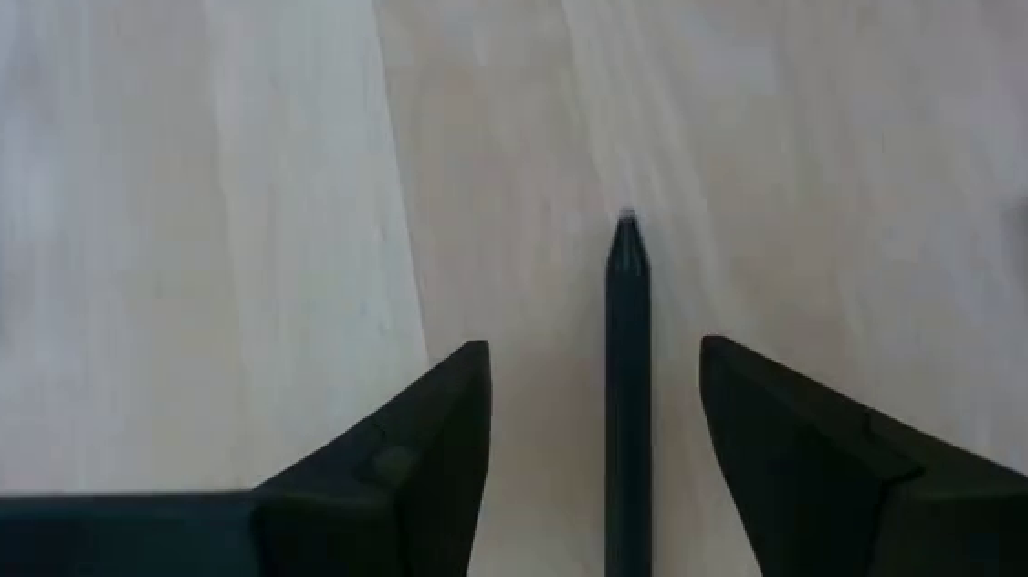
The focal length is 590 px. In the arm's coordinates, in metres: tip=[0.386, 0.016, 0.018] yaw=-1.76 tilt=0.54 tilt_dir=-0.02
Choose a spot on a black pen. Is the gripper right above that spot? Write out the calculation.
Black pen: at (629, 398)
Going straight down, the gripper lands at: (592, 357)
Gap right in the image ~ 0.008 m
Gap up in the image ~ -0.010 m
Image right, in the arm's axes = (cos(yaw), sin(yaw)) = (cos(-1.76), sin(-1.76)) = (-0.188, -0.982)
Image up, in the arm's axes = (-sin(yaw), cos(yaw)) = (0.982, -0.188)
Move = gap right * image right + gap up * image up = 0.008 * (-0.188, -0.982) + (-0.010) * (0.982, -0.188) = (-0.011, -0.006) m
Target = tip + move = (0.386, 0.016) + (-0.011, -0.006) = (0.375, 0.010) m
Distance to move = sqrt((-0.011)**2 + (-0.006)**2) = 0.013 m
Lined up (within 0.02 m)? 0.013 < 0.02, so yes
